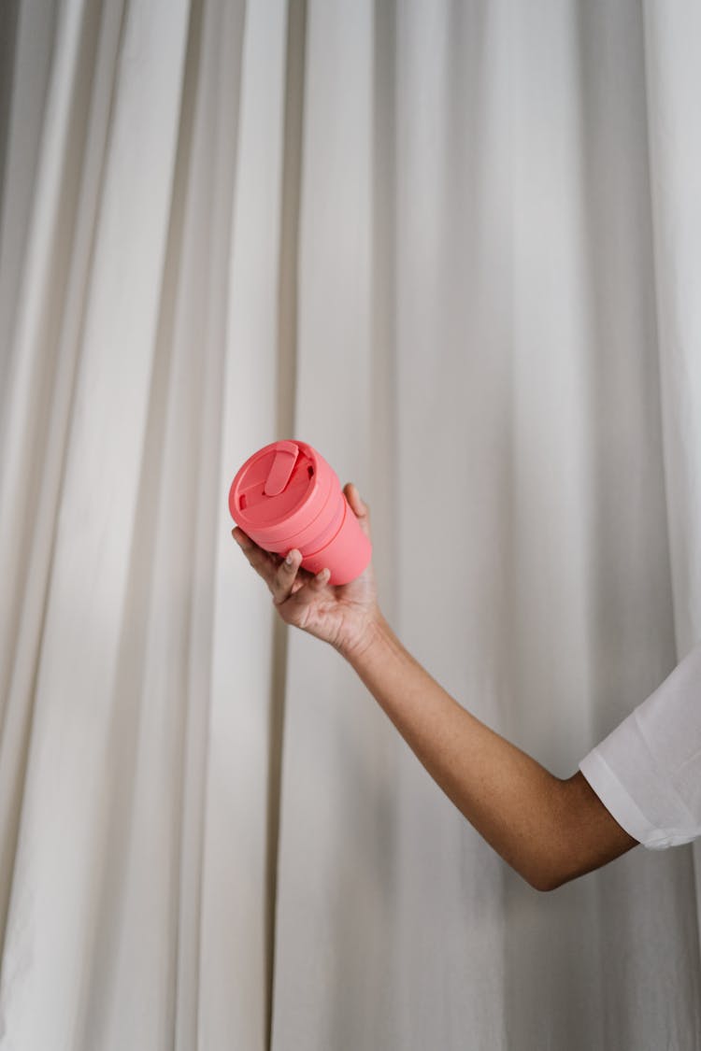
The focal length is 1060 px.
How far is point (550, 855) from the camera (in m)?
0.949
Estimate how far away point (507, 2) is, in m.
1.222
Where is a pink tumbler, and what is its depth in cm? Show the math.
Pixel: (300, 510)
Edges: (247, 460), (362, 571)
Size in the image = √((362 - 247)² + (571 - 460)²) = 160 px
Physical size ≈ 13.8 cm
Distance from the camera = focal length · physical size / size in the image = 1060 · 13.8 / 160 = 91.4 cm
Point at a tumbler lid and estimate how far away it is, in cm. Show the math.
Pixel: (278, 489)
Edges: (244, 531), (311, 447)
Size in the image = √((311 - 244)² + (531 - 447)²) = 107 px
Physical size ≈ 9.3 cm
Distance from the camera = focal length · physical size / size in the image = 1060 · 9.3 / 107 = 92.1 cm
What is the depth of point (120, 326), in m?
1.309
